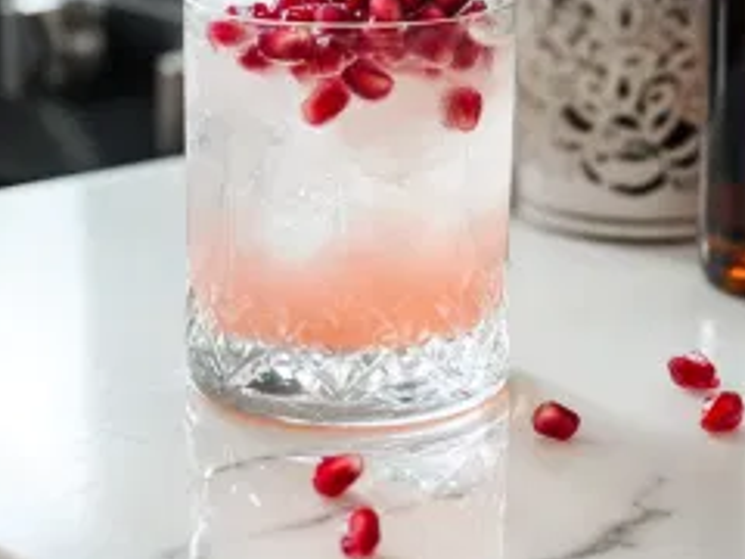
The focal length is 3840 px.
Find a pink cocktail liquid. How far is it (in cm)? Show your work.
Location: (355, 287)
Endpoints: (197, 296), (501, 277)
Size in the image = √((501 - 197)² + (296 - 277)²) = 305 px
Real size ≈ 8.0 cm
Distance from the camera = focal length · real size / size in the image = 3840 · 8.0 / 305 = 100.7 cm
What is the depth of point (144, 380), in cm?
103.4
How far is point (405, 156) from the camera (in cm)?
99.5
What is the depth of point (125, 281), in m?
1.116
